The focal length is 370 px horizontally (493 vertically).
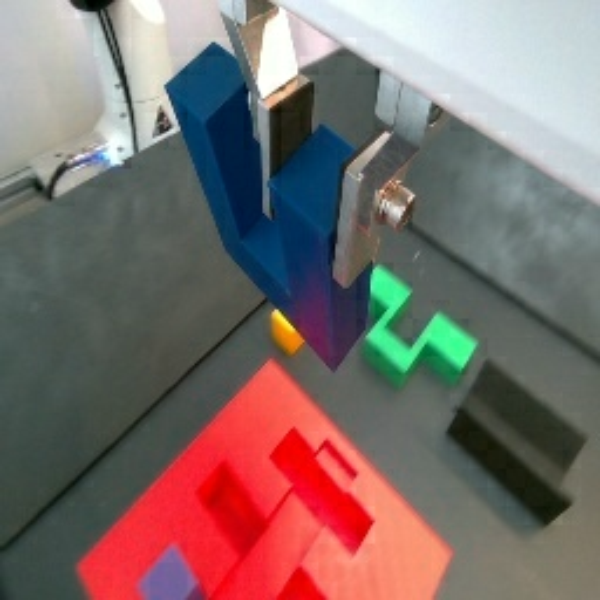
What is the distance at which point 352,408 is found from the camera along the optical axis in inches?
18.00

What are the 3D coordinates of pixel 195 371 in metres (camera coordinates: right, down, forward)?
(-0.126, 0.067, 0.476)

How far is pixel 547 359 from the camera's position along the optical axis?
0.508 m

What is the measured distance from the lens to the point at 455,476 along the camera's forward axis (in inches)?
16.37

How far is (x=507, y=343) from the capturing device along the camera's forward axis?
1.712 ft

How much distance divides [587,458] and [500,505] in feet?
0.426

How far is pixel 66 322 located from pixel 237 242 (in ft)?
0.897

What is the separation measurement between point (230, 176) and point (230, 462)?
239 millimetres

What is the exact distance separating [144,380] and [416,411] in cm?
33.4

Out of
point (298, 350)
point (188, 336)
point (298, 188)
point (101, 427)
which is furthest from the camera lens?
point (298, 350)

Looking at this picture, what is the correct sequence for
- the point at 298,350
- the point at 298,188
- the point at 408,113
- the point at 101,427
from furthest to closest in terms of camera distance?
the point at 298,350, the point at 101,427, the point at 298,188, the point at 408,113

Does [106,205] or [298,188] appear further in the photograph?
[106,205]

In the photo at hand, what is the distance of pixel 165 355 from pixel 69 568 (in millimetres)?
186

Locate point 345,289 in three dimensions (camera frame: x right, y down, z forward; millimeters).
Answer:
(24, -4, 165)

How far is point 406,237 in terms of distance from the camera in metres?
0.637

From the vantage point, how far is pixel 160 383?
447 millimetres

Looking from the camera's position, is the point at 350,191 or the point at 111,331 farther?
the point at 111,331

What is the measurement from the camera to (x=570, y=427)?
0.413m

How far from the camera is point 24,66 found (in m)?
0.658

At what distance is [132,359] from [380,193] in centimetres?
39.1

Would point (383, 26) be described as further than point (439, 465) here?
No

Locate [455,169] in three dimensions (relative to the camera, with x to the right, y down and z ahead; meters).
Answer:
(0.274, -0.167, 0.613)

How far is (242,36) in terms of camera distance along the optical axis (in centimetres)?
11.9
